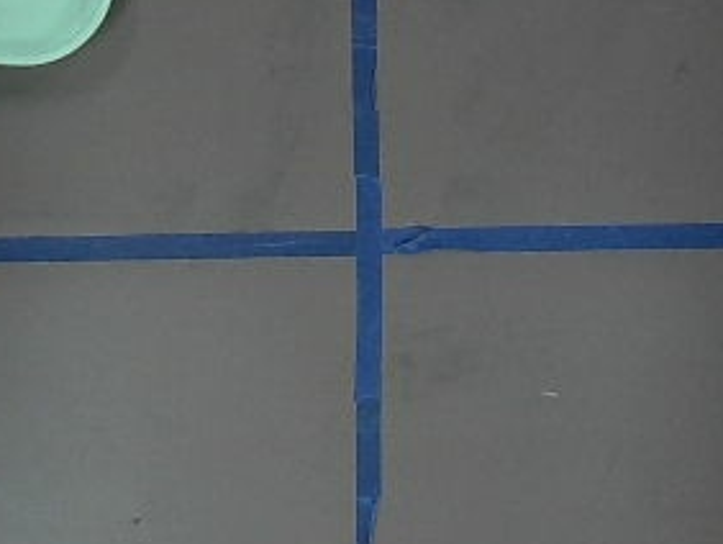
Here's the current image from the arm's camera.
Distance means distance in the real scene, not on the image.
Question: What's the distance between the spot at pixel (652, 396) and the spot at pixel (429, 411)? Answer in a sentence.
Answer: The vector from the spot at pixel (652, 396) to the spot at pixel (429, 411) has a length of 0.089 m.

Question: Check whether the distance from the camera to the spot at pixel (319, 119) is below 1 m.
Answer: Yes

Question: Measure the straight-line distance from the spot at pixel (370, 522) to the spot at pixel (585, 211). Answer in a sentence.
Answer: The spot at pixel (585, 211) lies at a distance from the spot at pixel (370, 522) of about 0.149 m.

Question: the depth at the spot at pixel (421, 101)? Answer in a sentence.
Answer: The spot at pixel (421, 101) appears at a camera distance of 0.468 m.

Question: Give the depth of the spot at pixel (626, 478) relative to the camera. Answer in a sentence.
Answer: The spot at pixel (626, 478) sits 0.492 m from the camera.

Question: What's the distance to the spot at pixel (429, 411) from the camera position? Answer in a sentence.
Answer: The spot at pixel (429, 411) appears at a camera distance of 0.478 m.

